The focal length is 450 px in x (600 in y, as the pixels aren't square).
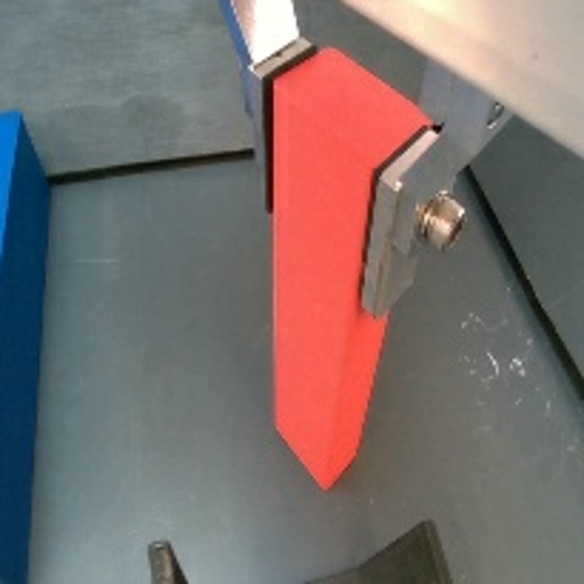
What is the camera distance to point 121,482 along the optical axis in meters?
0.226

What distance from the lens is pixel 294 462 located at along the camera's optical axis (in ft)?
0.759

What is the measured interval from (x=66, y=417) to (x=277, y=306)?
0.145 m

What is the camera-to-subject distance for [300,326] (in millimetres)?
170

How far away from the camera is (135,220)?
0.326 meters

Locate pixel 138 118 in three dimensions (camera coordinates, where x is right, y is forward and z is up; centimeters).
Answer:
(-11.6, 34.5, 9.9)

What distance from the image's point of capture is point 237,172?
355 millimetres

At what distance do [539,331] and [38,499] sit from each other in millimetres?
295

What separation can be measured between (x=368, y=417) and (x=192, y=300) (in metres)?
0.124

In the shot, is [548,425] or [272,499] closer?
[272,499]

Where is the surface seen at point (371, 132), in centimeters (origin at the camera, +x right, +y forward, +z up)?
(2.1, 11.8, 3.1)

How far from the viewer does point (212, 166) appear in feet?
1.176

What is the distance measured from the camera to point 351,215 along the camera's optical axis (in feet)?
0.403

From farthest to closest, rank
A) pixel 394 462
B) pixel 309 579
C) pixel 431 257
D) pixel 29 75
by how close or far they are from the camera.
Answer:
pixel 29 75 > pixel 431 257 > pixel 394 462 > pixel 309 579

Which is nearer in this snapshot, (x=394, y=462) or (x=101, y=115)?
(x=394, y=462)

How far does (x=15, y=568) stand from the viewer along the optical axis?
0.636 feet

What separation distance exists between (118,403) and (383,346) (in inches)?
6.14

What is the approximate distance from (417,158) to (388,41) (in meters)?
0.291

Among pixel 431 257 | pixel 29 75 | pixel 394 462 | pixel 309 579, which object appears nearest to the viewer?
pixel 309 579

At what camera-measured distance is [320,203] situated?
0.132 m

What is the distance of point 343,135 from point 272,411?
155 millimetres

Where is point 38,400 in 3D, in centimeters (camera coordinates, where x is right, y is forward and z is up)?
(-14.2, 25.0, -4.6)

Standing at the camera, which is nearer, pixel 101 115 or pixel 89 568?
pixel 89 568
